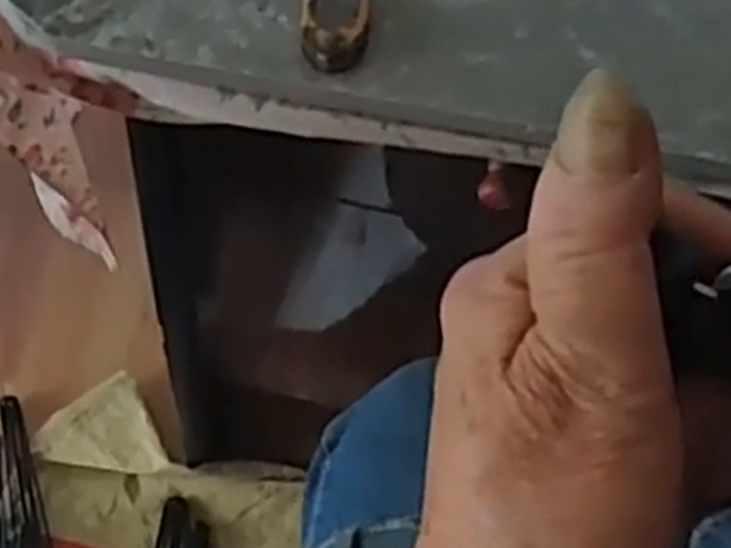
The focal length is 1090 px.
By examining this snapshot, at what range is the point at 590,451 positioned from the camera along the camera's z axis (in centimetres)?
21.6

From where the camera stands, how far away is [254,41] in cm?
35.7

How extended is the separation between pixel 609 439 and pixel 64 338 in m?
0.970

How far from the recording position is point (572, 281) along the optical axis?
22.1 cm

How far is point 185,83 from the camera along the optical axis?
36.3 cm

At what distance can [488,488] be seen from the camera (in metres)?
0.221

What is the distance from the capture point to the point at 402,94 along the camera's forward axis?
1.163 ft

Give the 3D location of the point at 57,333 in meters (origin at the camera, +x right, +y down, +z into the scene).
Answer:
(-0.323, 0.063, 1.117)

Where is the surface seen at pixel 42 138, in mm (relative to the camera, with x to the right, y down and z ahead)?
(-134, -56, 438)

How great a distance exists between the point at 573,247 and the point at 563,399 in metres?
0.029

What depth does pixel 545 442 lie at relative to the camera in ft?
0.714

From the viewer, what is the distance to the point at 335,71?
355 millimetres

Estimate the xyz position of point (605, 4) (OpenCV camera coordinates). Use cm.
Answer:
(7.8, -8.9, 37.6)

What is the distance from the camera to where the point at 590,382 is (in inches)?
8.59
